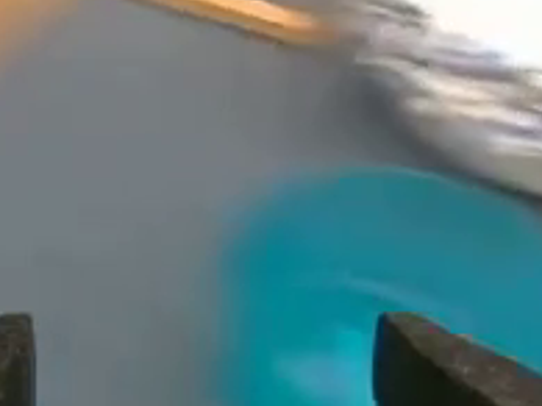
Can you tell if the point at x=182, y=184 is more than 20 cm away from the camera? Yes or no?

yes

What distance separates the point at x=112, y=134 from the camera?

40.7 cm

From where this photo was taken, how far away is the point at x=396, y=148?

43.8 cm

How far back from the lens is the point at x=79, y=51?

45.9 cm

